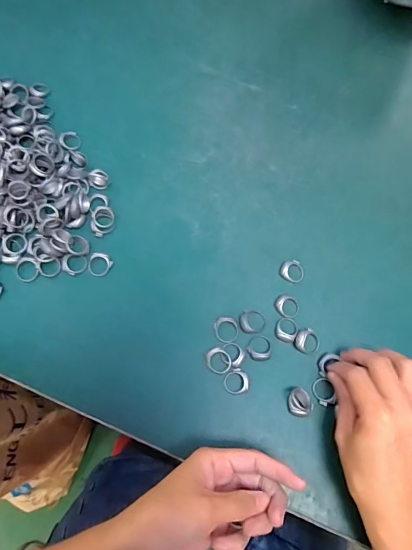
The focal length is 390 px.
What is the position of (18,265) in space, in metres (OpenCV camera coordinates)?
(-0.186, -0.009, 0.386)

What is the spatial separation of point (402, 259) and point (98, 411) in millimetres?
337

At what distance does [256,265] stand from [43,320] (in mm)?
216

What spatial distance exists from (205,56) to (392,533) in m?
0.521

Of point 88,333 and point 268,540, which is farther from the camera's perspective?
point 268,540

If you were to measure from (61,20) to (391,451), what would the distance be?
59.2cm

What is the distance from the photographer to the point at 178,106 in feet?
1.524

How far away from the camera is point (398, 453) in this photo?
28.3 cm

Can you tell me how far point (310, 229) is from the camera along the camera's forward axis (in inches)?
16.13

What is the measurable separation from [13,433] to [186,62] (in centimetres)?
51.1

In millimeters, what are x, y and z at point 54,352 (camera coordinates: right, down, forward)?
(-143, 73, 368)

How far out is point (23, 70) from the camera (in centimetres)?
47.1

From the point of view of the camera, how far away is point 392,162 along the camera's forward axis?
17.62 inches

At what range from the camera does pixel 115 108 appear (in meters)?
0.458

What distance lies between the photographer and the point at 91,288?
1.270 ft

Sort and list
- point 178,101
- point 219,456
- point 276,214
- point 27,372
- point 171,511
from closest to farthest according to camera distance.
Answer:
point 171,511 < point 219,456 < point 27,372 < point 276,214 < point 178,101

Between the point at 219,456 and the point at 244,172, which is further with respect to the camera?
the point at 244,172

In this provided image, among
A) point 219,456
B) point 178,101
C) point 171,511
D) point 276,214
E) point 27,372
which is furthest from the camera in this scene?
point 178,101

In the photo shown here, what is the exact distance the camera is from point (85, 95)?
0.463m

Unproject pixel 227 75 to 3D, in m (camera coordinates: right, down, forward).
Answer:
(0.026, -0.247, 0.482)

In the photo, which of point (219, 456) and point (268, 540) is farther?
point (268, 540)

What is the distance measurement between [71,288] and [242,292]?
0.168 meters

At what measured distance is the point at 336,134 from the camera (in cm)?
44.8
